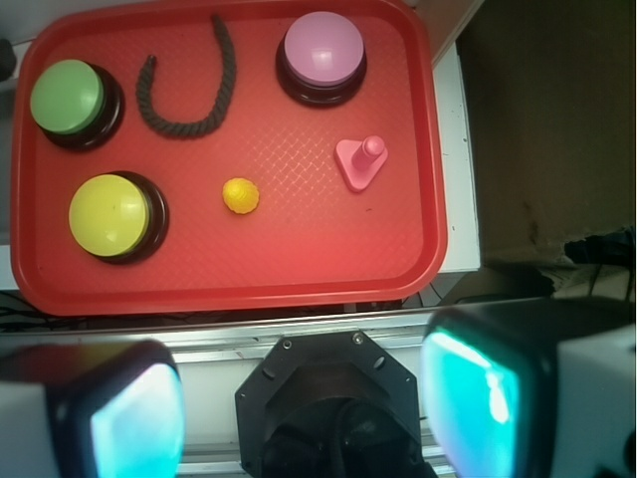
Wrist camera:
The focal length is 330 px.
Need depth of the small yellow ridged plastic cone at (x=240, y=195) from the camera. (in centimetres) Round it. Approximately 28 cm.
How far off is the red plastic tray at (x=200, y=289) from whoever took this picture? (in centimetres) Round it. I'd estimate 30 cm.
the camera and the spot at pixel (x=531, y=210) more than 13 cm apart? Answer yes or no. Yes.
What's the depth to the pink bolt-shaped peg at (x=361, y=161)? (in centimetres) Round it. Somewhere near 28 cm.
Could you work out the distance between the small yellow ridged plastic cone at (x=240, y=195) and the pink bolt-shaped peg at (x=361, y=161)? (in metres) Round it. Around 0.11 m.
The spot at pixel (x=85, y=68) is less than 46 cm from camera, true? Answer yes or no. Yes.
